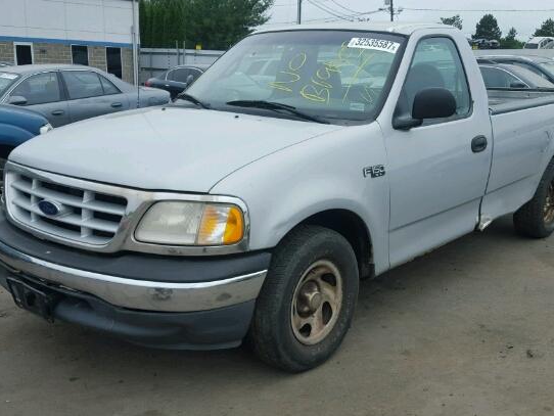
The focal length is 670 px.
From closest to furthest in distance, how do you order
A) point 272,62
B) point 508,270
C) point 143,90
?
point 272,62, point 508,270, point 143,90

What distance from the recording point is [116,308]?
3.03 metres

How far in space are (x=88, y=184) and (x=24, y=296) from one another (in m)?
0.71

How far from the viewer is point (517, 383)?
3.52 m

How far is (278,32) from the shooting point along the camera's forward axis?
15.7 feet

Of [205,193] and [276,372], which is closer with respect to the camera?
[205,193]

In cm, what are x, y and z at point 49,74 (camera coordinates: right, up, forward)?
(-315, 186, 935)

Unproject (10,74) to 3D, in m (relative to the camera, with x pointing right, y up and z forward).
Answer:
(-3.62, 1.82, 9.17)

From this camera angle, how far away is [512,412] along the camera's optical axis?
324 cm

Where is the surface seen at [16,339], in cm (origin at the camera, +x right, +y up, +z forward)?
(-154, -78, 399)

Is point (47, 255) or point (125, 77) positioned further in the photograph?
point (125, 77)

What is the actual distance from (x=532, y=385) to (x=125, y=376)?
2163mm

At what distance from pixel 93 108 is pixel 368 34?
20.2 ft

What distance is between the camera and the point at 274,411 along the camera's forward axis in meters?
3.24

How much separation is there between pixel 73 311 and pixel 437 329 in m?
2.27

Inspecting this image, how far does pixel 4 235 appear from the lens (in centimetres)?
355

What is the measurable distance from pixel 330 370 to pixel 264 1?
60.6 metres

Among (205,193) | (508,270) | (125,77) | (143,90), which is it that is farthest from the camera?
(125,77)

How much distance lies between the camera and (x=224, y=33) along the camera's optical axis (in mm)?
59356

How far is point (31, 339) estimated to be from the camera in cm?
399

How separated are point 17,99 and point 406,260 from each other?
6.21 meters

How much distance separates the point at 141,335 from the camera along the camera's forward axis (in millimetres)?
3038

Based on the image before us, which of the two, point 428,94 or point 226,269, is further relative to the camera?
point 428,94
